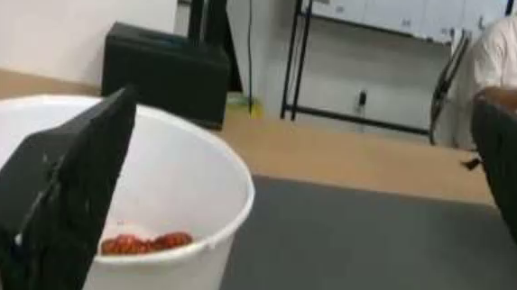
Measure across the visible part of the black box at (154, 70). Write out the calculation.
Real size ≈ 20.0 cm
Edges: (103, 55), (226, 91)
Apparent size = √((226 - 103)² + (91 - 55)²) = 128 px
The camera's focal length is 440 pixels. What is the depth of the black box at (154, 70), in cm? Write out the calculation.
Depth = focal length × real size / apparent size = 440 × 20.0 / 128 = 68.8 cm
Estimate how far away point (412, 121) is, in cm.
349.5
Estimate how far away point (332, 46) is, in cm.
323.4
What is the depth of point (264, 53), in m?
3.163
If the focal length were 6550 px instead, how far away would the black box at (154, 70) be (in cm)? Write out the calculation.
Depth = focal length × real size / apparent size = 6550 × 20.0 / 128 = 1023.4 cm
